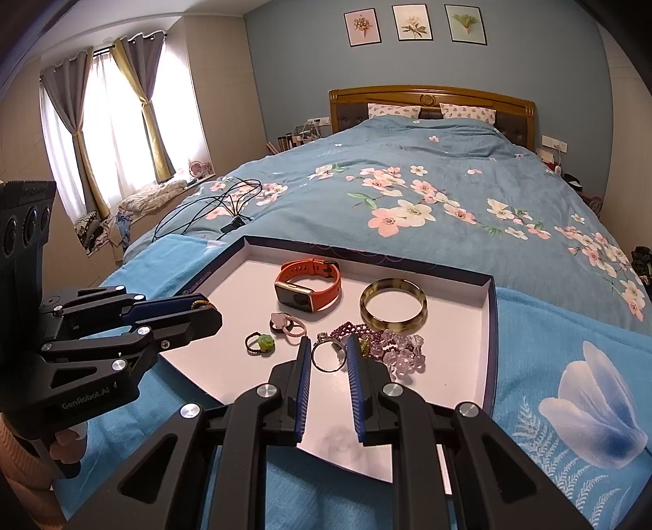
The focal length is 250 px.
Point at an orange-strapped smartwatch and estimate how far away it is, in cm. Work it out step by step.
Position in the image: (309, 301)
Edges: (274, 285), (340, 285)
Span in the image = 340 - 274 = 66 px
Real span ≈ 6.3 cm
Depth = focal length · real span / span in the image = 250 · 6.3 / 66 = 23.9 cm
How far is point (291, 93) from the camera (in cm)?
206.0
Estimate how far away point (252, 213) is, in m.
0.73
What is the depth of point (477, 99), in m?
1.26
